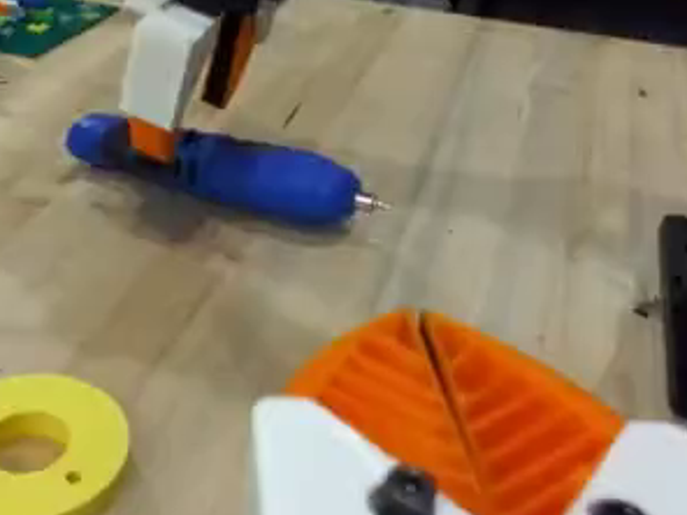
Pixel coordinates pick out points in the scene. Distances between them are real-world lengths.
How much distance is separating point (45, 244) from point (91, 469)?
0.675 ft

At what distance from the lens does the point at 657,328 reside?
505 mm

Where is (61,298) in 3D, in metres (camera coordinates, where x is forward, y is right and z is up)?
(0.461, -0.159, -0.023)

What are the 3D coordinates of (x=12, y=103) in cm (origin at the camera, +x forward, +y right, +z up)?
(67.2, -27.2, 12.8)

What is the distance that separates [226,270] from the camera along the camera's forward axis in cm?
50.2

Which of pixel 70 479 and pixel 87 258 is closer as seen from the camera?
pixel 70 479

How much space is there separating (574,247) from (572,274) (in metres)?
0.03

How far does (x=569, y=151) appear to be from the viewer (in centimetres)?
69.1

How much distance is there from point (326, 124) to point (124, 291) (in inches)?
10.81

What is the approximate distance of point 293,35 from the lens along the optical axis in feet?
2.83

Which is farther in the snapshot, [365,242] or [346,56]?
[346,56]

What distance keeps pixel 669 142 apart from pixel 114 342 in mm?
491

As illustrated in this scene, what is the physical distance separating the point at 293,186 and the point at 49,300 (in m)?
0.17

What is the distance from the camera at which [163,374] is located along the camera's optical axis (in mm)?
418

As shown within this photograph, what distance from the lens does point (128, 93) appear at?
489 millimetres

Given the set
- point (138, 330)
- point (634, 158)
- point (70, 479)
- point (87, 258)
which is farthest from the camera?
point (634, 158)

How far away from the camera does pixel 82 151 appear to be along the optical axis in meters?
0.57

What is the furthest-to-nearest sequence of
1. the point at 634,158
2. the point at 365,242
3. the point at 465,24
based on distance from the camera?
1. the point at 465,24
2. the point at 634,158
3. the point at 365,242

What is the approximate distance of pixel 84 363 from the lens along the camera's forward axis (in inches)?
16.48

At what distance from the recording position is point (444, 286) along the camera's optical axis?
513 mm

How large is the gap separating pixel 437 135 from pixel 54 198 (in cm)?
30.7

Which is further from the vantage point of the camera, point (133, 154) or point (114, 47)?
point (114, 47)

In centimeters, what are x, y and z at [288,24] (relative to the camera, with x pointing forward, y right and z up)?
(88.8, -5.8, 24.1)
